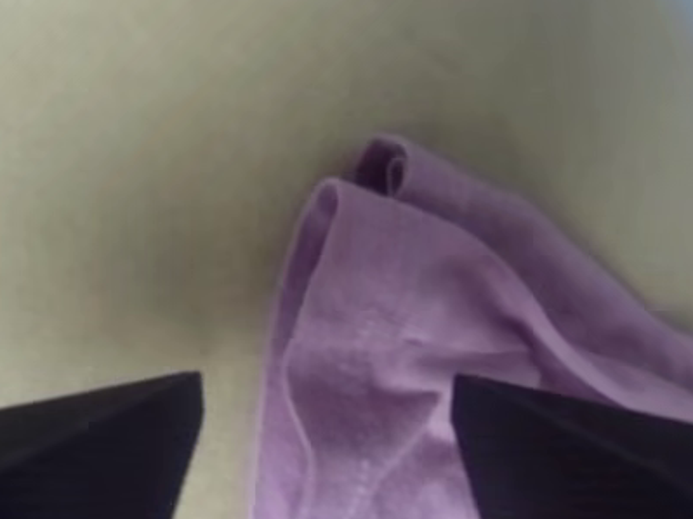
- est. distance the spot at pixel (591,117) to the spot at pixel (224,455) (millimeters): 185
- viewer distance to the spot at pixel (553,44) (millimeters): 202
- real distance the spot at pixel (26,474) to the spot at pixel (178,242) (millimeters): 79
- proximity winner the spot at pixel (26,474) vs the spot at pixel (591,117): spot at pixel (26,474)
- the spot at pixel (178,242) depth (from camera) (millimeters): 124
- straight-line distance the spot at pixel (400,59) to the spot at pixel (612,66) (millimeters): 128
